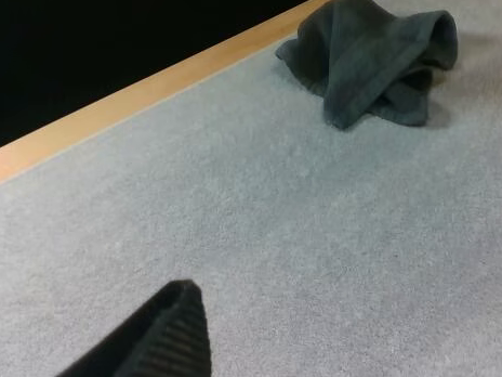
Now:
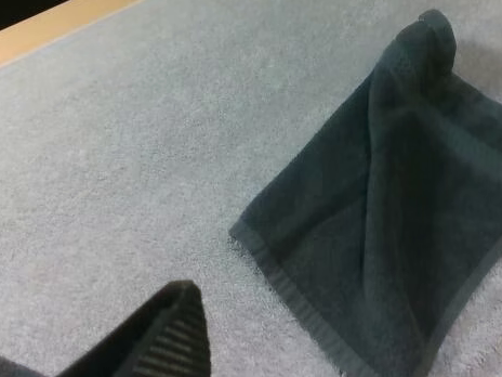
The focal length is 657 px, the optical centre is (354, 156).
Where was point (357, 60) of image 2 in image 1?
[381, 145]
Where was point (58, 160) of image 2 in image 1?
[95, 254]
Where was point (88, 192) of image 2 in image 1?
[123, 284]
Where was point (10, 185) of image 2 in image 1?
[49, 280]
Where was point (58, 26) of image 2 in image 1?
[96, 122]
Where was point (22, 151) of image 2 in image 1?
[60, 245]
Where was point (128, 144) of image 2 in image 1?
[161, 235]
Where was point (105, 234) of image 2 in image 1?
hidden
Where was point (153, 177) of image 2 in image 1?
[185, 267]
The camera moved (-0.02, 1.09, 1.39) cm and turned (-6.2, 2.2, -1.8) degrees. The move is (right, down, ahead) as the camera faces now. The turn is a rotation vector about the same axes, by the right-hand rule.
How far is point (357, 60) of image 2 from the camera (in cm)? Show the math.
Match in image 1: (381, 145)
Lens distortion: small
With the camera's turn undone = (381, 145) rotated by (6.2, -2.2, 1.8) degrees = (357, 74)
Parallax in y = 74 - 60 = 14 px
Pixels from centre = 74 - 156 = -82 px
Depth = (focal length · move down - pixels from centre · move ahead) / parallax = (657 · 1.09 - (-82) · 1.39) / 14 = (716.13 - (-113.98)) / 14 = 830.11 / 14 = 59.3 cm
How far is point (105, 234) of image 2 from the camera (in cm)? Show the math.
Match in image 1: hidden, so can't triangulate
Estimated depth ≈ 48.8 cm
